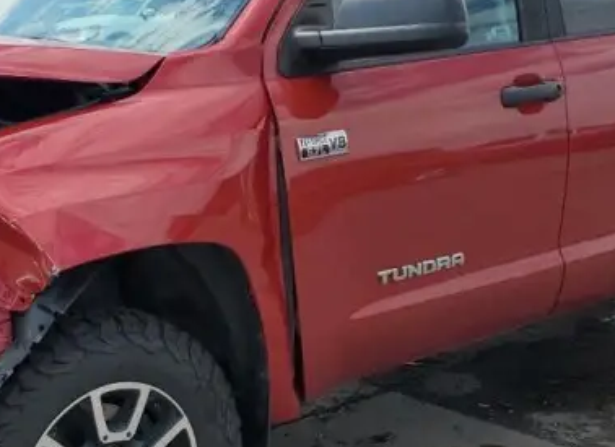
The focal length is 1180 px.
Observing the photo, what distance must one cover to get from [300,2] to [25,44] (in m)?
0.77

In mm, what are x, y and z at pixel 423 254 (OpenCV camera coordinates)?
(340, 91, 3520)

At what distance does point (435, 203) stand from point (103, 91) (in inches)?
43.3

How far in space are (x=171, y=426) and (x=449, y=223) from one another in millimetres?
1122

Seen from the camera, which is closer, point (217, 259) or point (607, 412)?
point (217, 259)

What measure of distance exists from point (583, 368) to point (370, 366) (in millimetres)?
2005

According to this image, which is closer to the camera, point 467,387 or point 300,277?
point 300,277

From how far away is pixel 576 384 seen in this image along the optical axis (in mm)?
4995

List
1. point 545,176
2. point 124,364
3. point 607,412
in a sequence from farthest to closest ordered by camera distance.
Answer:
point 607,412 > point 545,176 > point 124,364

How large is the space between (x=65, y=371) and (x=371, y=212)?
3.43ft

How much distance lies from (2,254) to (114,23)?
1.14 metres

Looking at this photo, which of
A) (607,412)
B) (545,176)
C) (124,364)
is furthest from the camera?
(607,412)

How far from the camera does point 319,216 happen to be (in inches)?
126

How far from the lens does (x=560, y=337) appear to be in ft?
18.7

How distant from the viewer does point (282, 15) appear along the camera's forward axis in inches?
127

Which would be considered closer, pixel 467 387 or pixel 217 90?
pixel 217 90

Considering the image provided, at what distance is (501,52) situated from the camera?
12.4 feet

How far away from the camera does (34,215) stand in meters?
2.57

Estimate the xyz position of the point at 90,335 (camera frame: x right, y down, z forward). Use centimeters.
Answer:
(-51, 26, 276)

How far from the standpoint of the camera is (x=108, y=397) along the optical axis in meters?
2.82

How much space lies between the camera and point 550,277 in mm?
3964

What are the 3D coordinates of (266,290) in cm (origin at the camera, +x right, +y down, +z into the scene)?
(-11, 17, 310)

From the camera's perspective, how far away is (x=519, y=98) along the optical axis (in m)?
3.75
